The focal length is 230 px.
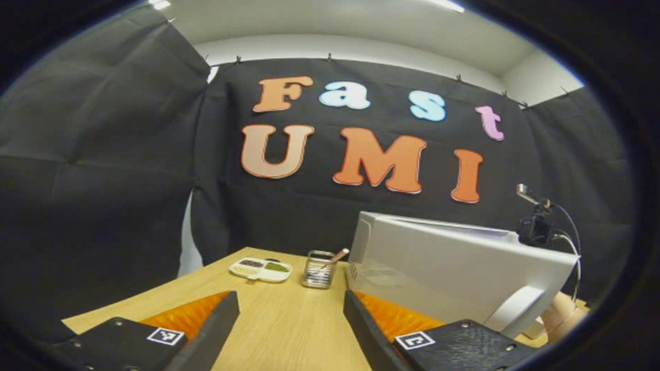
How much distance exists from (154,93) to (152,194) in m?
0.495

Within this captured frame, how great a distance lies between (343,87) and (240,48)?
2.655 ft

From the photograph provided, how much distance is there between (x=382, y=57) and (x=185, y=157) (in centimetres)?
122.7

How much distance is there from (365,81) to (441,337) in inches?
43.95

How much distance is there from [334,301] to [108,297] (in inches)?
33.00

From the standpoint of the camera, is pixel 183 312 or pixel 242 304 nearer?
pixel 183 312

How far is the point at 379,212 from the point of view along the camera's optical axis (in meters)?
0.875

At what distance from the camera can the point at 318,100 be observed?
97.0 cm

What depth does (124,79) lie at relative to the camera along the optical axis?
0.470m

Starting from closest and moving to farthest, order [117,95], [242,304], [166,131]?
[242,304]
[117,95]
[166,131]

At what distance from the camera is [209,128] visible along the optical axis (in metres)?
0.998

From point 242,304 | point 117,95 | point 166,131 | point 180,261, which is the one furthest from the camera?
point 180,261

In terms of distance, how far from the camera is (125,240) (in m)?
0.557

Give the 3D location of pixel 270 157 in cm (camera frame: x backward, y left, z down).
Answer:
(-93.4, 24.9, -13.9)

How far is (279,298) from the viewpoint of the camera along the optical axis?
16.74 inches

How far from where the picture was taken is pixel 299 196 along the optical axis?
35.53 inches

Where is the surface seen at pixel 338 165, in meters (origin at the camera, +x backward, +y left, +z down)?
(-0.907, -0.036, -0.092)

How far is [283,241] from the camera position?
0.903 m

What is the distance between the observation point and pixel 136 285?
1.916ft

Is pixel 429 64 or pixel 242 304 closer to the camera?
pixel 242 304

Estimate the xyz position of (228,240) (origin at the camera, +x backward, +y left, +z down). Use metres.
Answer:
(-1.010, 0.507, 0.312)

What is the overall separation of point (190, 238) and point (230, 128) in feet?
2.231

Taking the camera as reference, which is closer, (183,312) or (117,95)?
(183,312)
